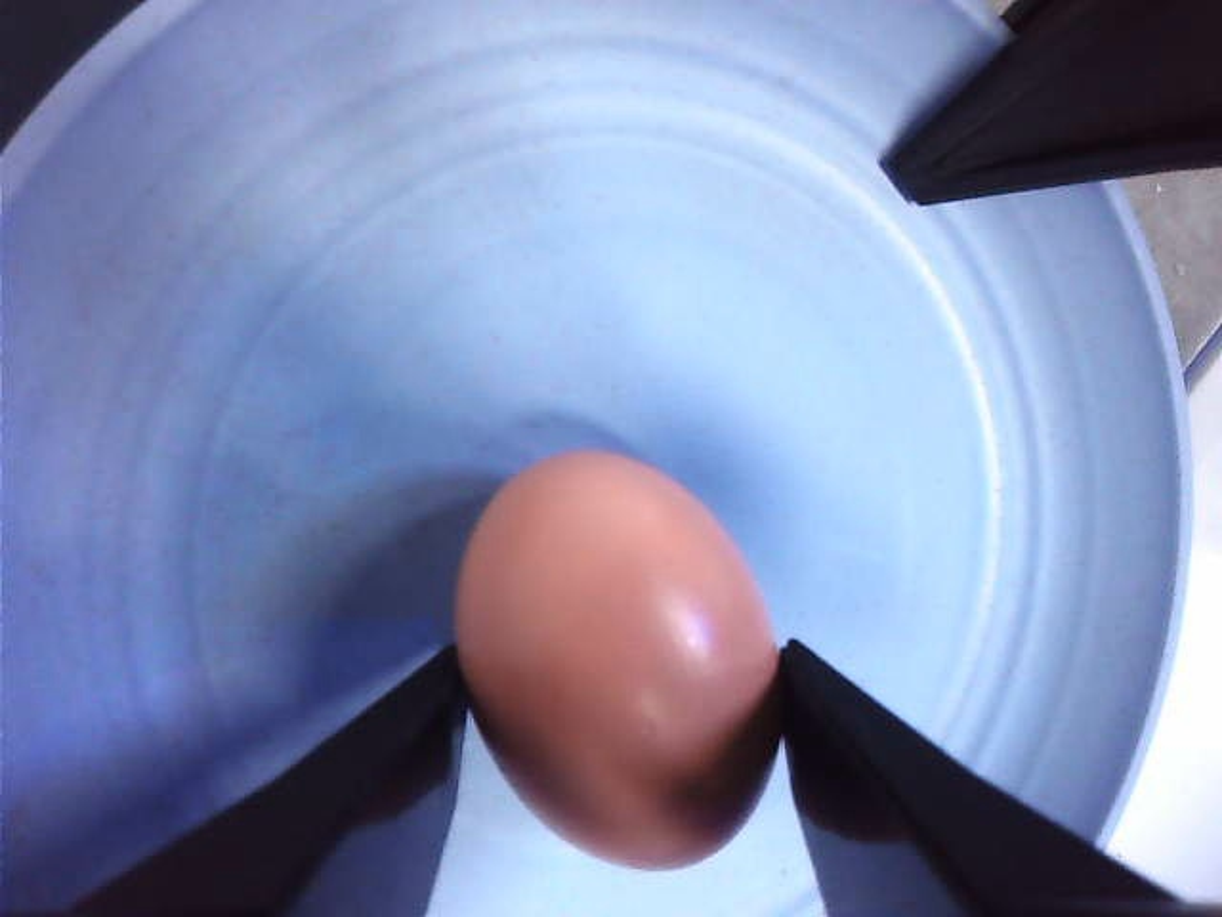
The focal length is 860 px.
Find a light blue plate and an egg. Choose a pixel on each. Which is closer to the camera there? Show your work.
Light blue plate: at (350, 258), depth: about 12.2 cm
Egg: at (617, 648), depth: about 10.0 cm
Comparison: 10.0 < 12.2
Answer: egg
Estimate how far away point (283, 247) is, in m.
0.117
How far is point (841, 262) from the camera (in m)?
0.150
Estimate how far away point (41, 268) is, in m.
0.096
